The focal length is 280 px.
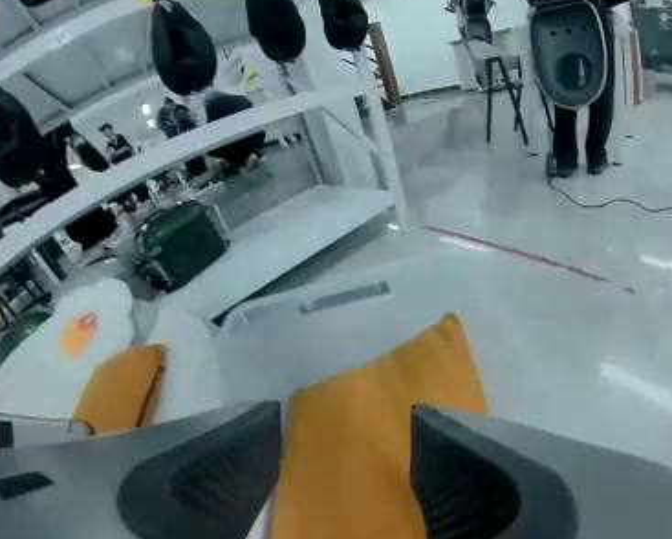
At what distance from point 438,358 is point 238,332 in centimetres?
36.3

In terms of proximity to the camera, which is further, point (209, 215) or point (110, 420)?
point (209, 215)

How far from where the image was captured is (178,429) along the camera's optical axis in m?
0.071

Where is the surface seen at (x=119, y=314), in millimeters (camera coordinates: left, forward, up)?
(506, 553, -105)

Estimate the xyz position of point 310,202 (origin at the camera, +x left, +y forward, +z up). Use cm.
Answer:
(12.4, 132.1, 32.4)

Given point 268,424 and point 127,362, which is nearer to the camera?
point 268,424

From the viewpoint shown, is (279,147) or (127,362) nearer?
(127,362)

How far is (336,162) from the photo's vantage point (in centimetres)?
140.8

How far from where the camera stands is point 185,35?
1.612 feet

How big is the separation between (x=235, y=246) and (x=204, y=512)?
3.840 ft

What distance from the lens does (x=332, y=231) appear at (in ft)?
3.230

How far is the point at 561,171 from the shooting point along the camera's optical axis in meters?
1.096

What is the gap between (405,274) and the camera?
1.549 feet

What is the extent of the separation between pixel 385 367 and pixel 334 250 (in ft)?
2.684

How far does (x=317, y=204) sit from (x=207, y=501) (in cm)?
125.6

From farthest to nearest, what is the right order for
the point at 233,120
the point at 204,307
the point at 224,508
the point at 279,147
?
the point at 279,147
the point at 204,307
the point at 233,120
the point at 224,508

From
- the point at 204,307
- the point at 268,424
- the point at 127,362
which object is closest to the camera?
the point at 268,424

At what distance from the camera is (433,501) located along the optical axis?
8.5 cm

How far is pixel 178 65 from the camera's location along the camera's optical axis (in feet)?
1.652

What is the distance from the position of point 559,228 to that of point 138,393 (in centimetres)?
127.2

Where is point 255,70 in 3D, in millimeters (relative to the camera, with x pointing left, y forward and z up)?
(1016, 3001, 2504)

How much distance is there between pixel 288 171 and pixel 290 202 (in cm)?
18.4

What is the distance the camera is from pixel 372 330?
50.5 centimetres
